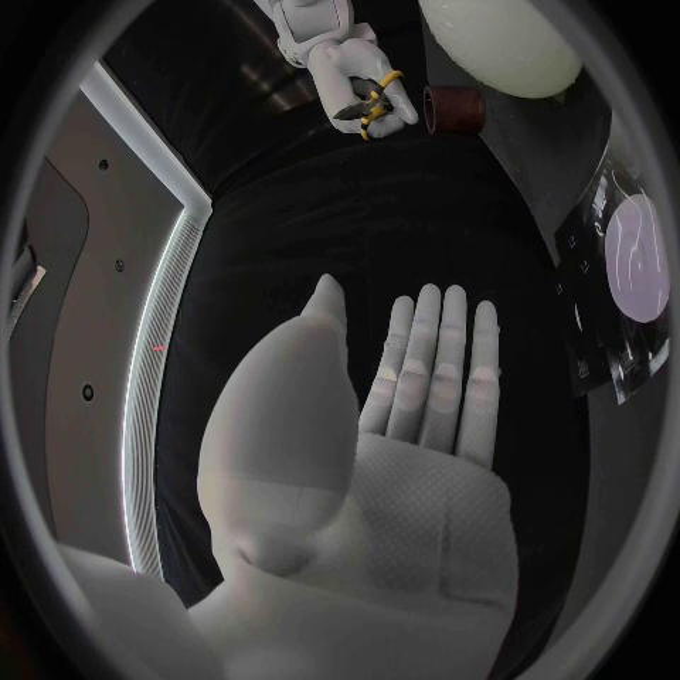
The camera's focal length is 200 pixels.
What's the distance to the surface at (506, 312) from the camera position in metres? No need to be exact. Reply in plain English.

0.41 m.

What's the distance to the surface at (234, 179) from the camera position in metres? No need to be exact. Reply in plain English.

1.13 m.

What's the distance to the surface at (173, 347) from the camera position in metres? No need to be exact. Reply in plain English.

0.93 m.

